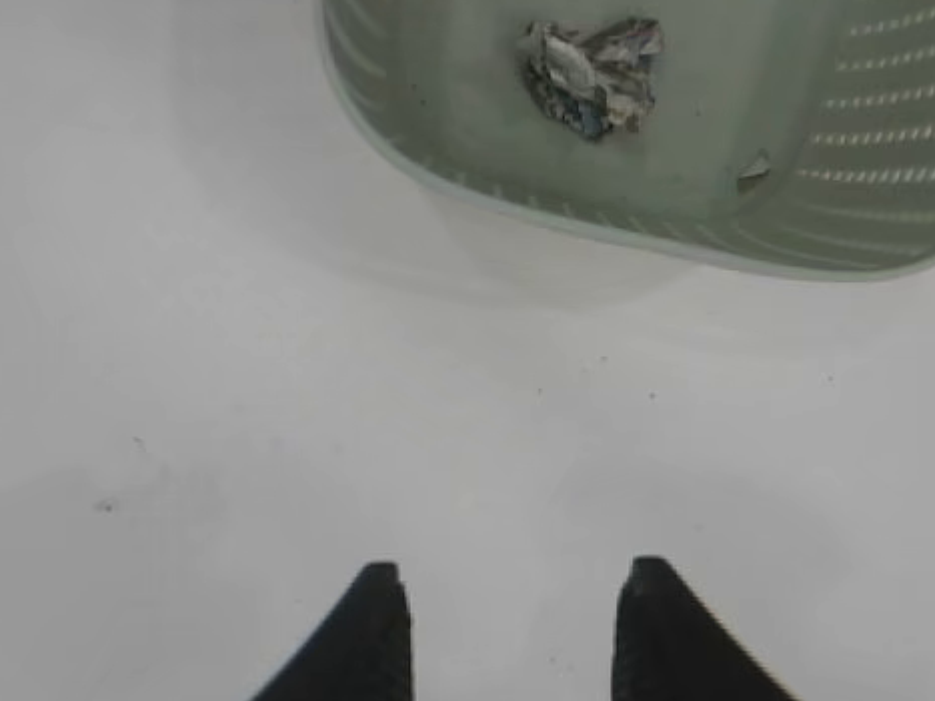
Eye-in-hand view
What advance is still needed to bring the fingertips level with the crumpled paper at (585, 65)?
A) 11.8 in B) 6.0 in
B)
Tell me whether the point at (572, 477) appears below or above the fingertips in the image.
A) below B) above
B)
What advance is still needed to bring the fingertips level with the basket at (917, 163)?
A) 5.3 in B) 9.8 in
A)
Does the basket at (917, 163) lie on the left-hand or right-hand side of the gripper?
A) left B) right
B)
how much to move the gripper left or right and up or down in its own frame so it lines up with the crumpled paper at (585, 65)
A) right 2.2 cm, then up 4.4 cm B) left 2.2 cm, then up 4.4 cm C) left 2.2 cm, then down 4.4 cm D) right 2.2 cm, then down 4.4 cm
A)
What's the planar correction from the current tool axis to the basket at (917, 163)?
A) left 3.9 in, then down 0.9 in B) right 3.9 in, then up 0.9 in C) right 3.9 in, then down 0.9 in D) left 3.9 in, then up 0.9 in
B)
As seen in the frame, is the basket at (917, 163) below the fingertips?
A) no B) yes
A)
